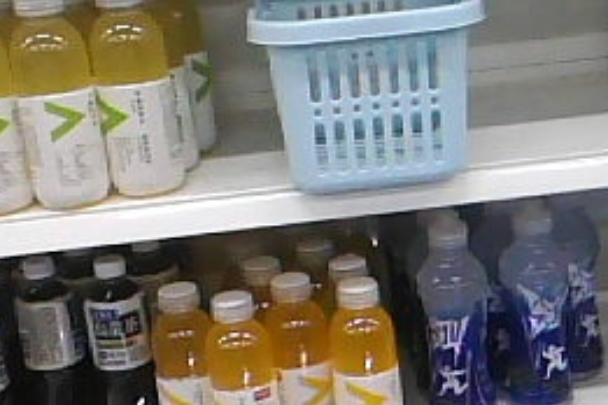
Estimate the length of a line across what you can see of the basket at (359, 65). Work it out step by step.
Real size: about 14.8 cm
Endpoints: (271, 72), (466, 57)
Size in pixels = sqrt((466 - 271)^2 + (72 - 57)^2) = 196 px
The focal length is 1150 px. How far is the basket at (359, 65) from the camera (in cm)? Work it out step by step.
Distance = focal length * real size / size in pixels = 1150 * 14.8 / 196 = 86.8 cm
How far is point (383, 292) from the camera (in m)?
1.076
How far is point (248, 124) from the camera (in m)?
1.147
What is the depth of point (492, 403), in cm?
109.0
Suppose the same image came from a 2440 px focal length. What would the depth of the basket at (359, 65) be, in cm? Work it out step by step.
Distance = focal length * real size / size in pixels = 2440 * 14.8 / 196 = 184.2 cm
